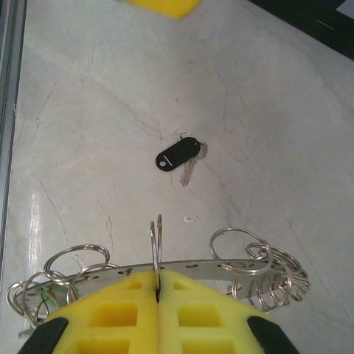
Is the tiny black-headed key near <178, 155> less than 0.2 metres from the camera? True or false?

false

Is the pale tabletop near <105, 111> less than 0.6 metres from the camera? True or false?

true

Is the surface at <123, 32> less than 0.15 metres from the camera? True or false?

false

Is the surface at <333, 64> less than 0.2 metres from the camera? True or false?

false

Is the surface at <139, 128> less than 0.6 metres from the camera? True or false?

true

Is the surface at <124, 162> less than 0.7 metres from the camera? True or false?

true

